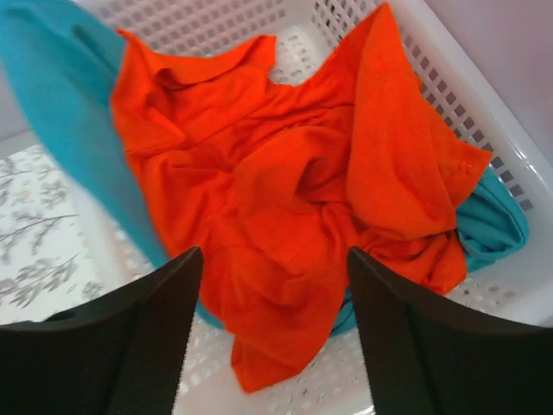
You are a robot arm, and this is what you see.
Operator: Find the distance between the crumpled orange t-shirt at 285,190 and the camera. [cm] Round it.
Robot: 22
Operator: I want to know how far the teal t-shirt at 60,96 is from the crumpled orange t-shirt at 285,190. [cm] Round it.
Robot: 17
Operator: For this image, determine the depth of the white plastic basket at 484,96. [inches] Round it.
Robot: 8
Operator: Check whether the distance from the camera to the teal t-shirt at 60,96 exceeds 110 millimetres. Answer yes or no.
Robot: Yes
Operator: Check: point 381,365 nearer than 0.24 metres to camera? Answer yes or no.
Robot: Yes
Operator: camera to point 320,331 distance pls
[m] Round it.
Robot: 0.23
